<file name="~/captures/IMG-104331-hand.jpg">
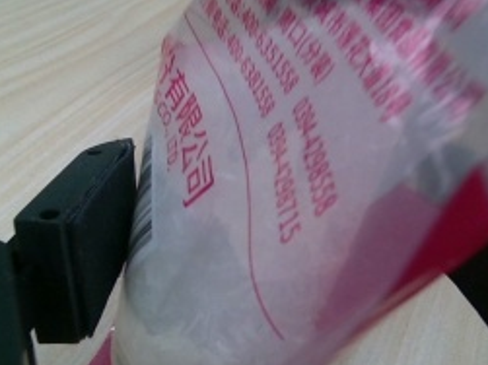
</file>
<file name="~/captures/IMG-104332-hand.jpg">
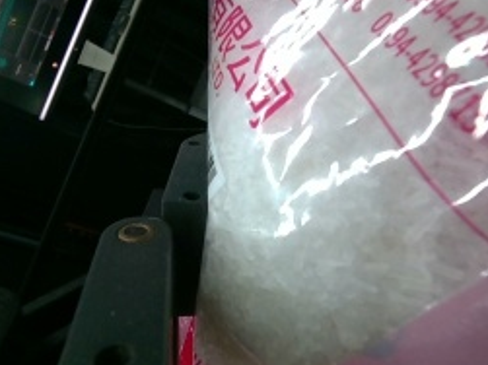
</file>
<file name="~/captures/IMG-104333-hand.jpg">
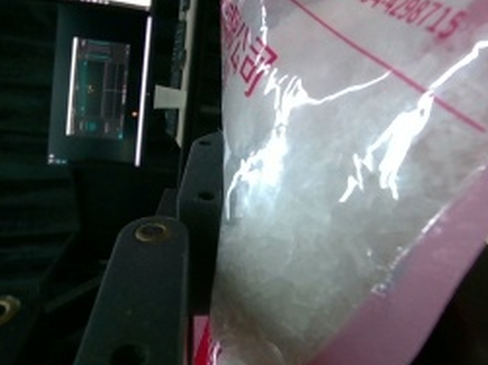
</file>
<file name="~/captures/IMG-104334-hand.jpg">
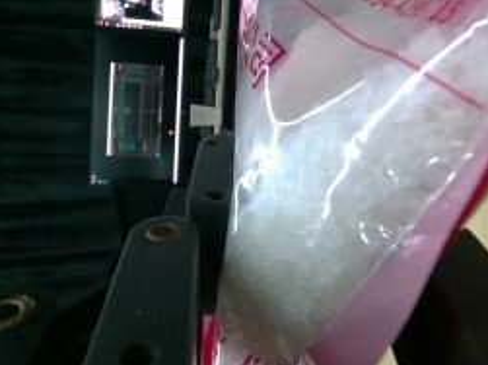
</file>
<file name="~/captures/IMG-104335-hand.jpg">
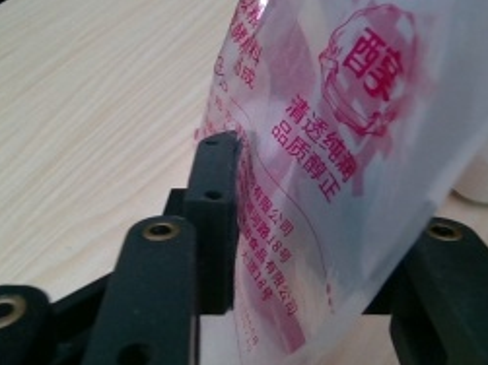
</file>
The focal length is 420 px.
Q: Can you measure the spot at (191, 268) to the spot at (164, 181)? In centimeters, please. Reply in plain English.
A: Somewhere around 16.7 centimeters.
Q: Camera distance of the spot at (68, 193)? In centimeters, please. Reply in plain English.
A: Close to 24.1 centimeters.
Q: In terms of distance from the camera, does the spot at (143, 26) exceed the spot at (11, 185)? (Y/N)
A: Y
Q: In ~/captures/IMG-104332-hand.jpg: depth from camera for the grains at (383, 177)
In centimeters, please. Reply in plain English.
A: That's 6.3 centimeters.
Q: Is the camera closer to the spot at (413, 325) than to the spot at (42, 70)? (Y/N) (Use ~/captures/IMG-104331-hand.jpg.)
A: Y
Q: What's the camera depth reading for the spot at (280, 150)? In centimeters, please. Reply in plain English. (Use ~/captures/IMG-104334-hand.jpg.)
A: It's roughly 7.6 centimeters from the lens.
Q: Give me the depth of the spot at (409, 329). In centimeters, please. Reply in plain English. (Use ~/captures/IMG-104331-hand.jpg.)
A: The camera is 16.5 centimeters from the spot at (409, 329).
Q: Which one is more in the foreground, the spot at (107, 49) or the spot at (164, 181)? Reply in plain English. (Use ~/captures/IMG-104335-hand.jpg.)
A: Looks like the spot at (164, 181).
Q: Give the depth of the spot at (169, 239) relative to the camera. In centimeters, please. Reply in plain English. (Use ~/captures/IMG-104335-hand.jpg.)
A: The depth is 7.5 centimeters.
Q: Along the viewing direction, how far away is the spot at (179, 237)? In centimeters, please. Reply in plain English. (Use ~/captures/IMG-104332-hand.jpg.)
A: Around 8.7 centimeters.
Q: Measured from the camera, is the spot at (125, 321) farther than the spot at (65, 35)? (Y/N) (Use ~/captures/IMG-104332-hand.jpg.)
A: N
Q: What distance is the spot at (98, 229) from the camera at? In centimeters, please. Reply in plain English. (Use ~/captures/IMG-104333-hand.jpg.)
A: 195.8 centimeters or so.
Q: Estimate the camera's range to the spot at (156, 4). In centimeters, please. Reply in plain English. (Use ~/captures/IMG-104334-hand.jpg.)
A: Its depth is about 173.3 centimeters.
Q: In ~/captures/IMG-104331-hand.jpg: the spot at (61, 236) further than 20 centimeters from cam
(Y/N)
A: N
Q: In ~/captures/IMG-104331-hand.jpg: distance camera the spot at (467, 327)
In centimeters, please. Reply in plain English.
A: 17.1 centimeters from the camera.
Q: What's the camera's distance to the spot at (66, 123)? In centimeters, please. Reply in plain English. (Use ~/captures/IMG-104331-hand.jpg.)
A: The depth is 19.3 centimeters.
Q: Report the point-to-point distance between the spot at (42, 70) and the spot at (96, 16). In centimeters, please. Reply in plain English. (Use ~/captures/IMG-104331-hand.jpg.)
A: roughly 6.3 centimeters
